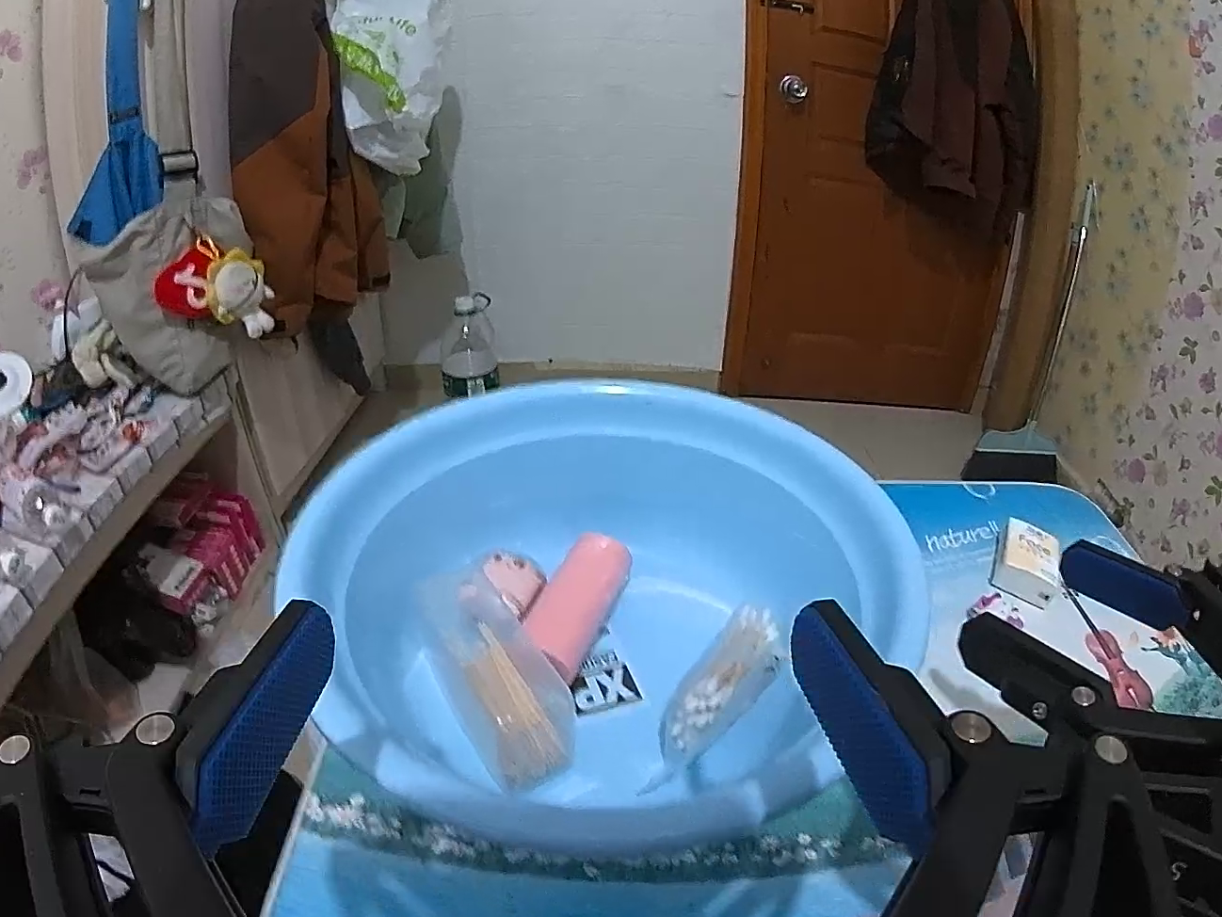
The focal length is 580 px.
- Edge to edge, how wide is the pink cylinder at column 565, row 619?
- 3.5 centimeters.
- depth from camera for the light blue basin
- 30.1 centimeters.
